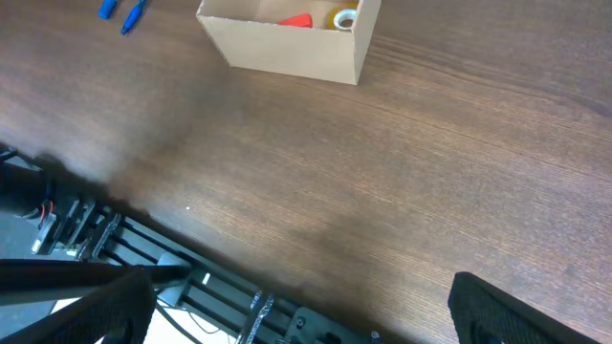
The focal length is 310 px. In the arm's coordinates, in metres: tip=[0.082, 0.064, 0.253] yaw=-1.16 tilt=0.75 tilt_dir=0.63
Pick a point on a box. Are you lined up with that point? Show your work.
Box: pixel (317, 53)
Spot straight below the gripper: (350, 271)
Offset right in the picture ≈ -0.025 m
Offset up in the picture ≈ 0.240 m
Picture right, in the arm's axes = (cos(yaw), sin(yaw)) = (cos(-1.16), sin(-1.16)) = (0.399, -0.917)
Picture up, in the arm's axes = (-sin(yaw), cos(yaw)) = (0.917, 0.399)
Move = offset right × picture right + offset up × picture up = -0.025 × (0.399, -0.917) + 0.240 × (0.917, 0.399) = (0.210, 0.119) m
Goal = tip + move = (0.082, 0.064) + (0.210, 0.119) = (0.292, 0.183) m
Distance to move = √(0.210² + 0.119²) = 0.241 m
Lined up (within 0.02 m)? 0.241 ≥ 0.02, so no
